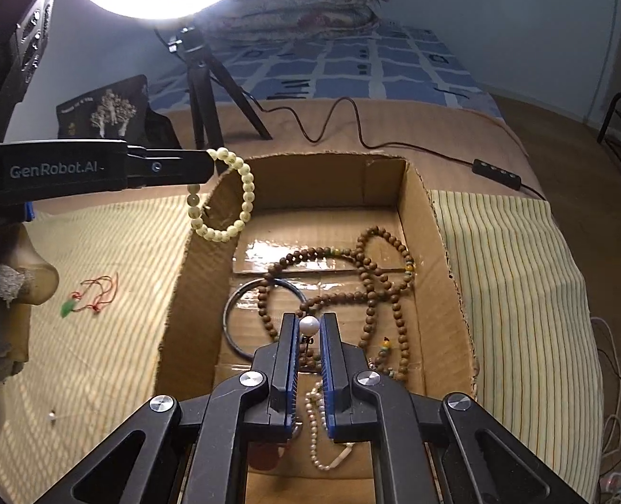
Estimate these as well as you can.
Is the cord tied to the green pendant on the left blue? No, the cord with the green pendant is red.
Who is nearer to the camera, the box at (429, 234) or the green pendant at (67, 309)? the box
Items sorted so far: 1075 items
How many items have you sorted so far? I have sorted 1075 items so far.
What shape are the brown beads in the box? Round, like small balls
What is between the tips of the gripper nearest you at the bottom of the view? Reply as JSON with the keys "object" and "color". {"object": "small round bead or ball", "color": "white"}
